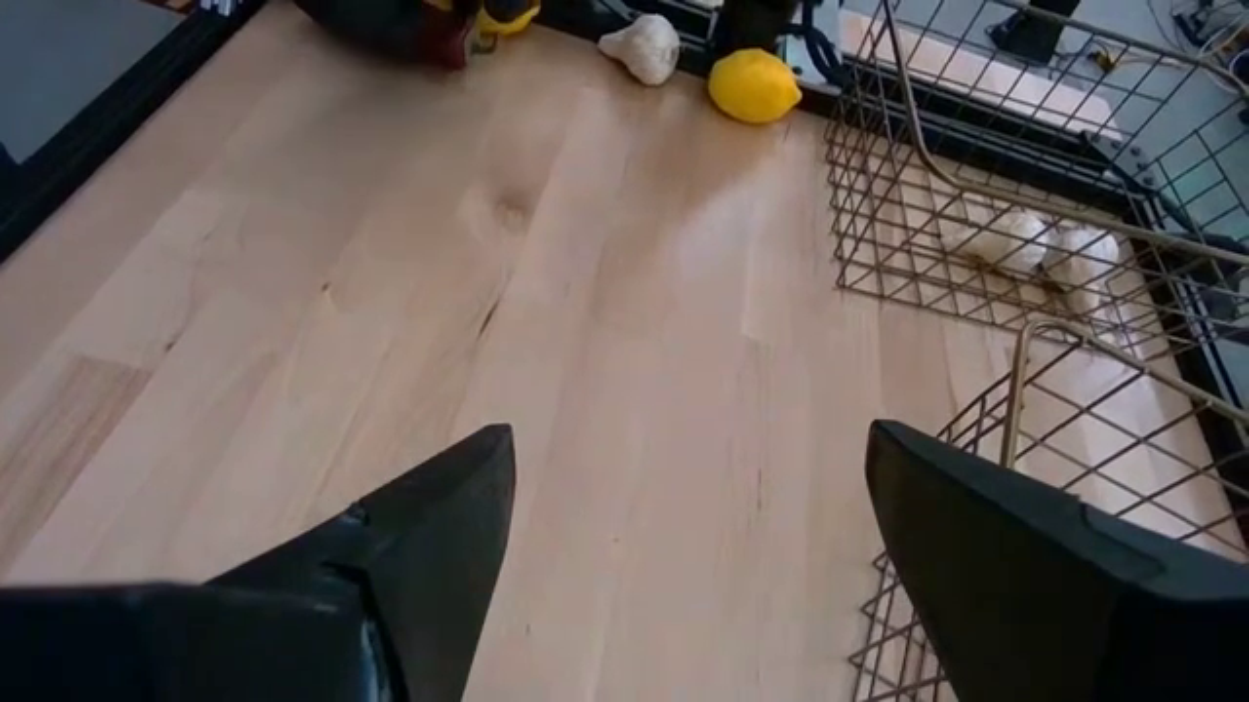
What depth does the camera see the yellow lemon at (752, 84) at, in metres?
0.474 metres

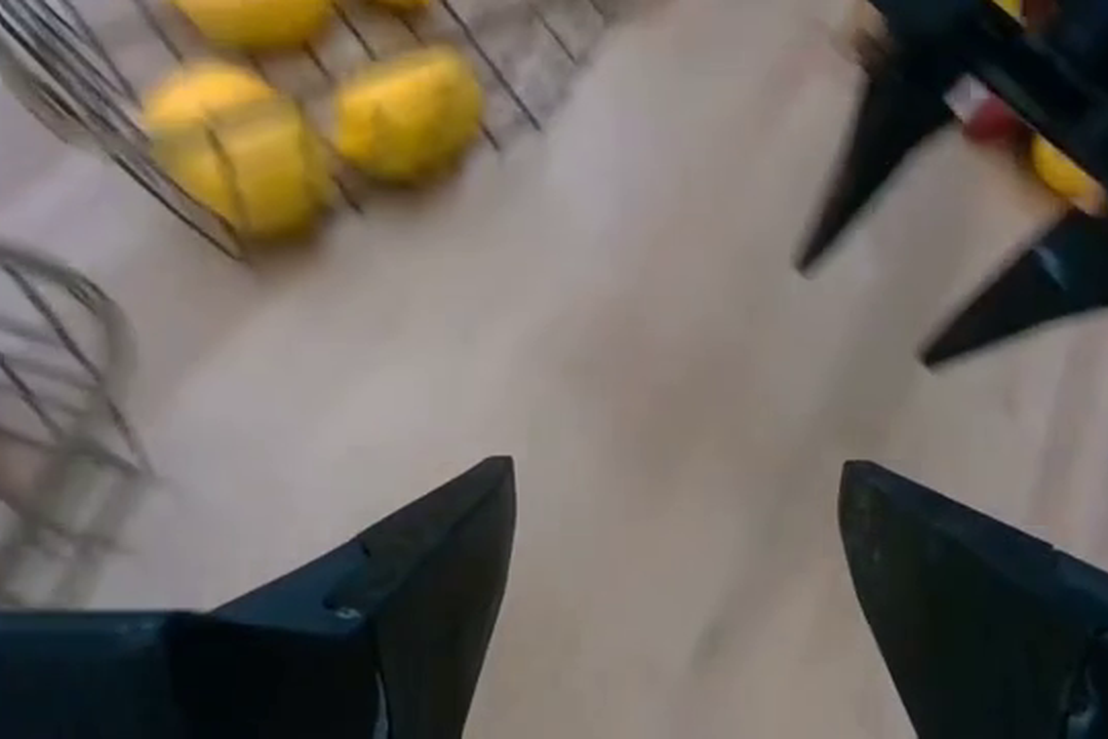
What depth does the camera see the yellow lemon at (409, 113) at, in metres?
0.273 metres

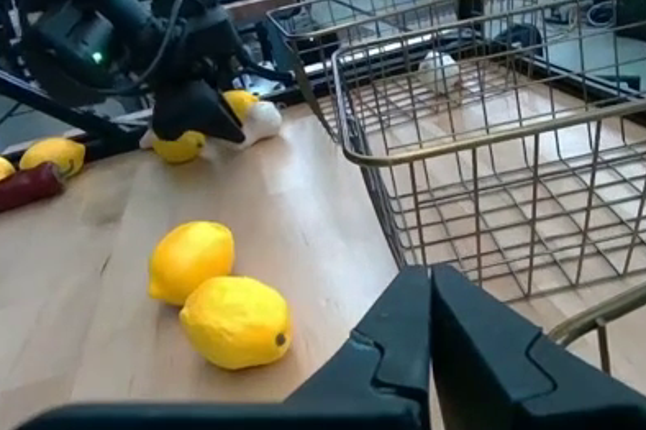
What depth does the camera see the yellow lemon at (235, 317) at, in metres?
0.286 metres

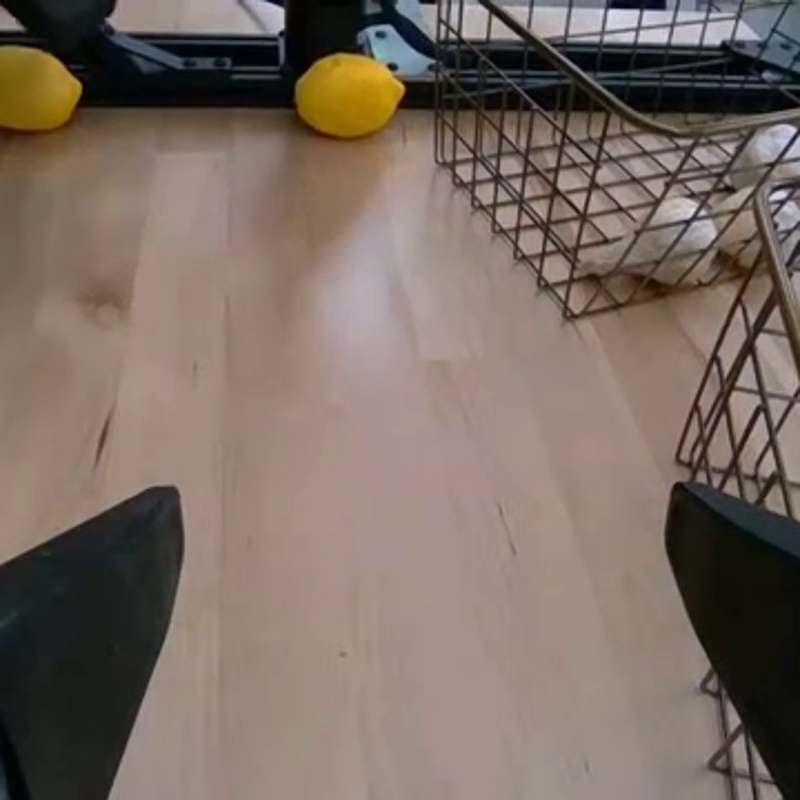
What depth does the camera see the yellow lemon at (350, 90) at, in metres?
0.466 metres

